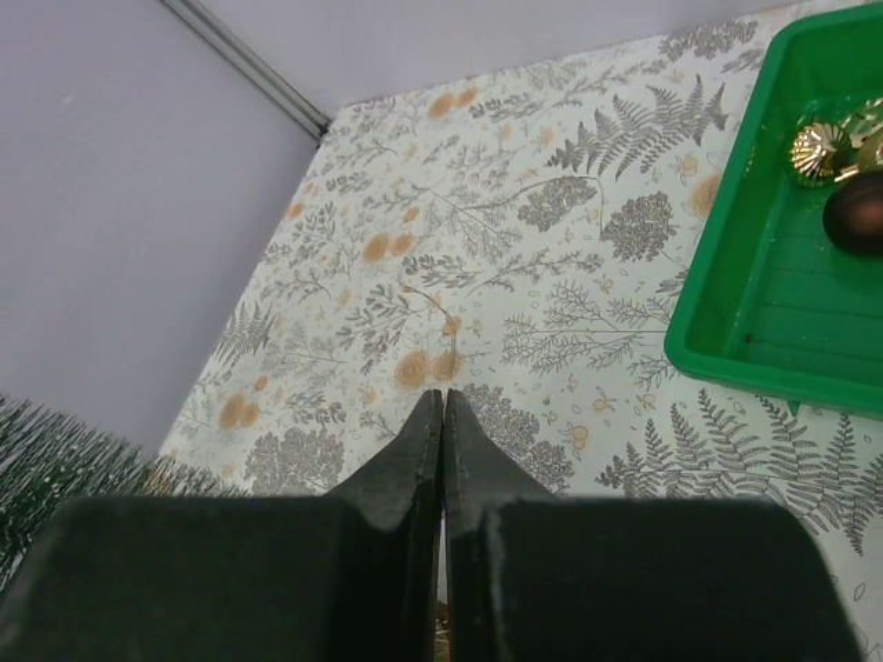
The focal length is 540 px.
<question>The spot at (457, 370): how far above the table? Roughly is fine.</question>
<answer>roughly 0 centimetres</answer>
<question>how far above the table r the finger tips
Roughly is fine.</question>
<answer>roughly 24 centimetres</answer>
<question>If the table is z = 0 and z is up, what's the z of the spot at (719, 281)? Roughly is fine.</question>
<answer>roughly 4 centimetres</answer>
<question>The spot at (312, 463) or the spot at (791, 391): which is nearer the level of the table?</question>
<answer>the spot at (312, 463)</answer>
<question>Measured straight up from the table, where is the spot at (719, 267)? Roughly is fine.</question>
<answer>roughly 5 centimetres</answer>
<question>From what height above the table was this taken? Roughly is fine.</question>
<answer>roughly 35 centimetres</answer>
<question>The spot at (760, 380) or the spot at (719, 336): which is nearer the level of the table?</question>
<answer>the spot at (719, 336)</answer>
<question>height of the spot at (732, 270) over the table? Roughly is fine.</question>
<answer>roughly 3 centimetres</answer>
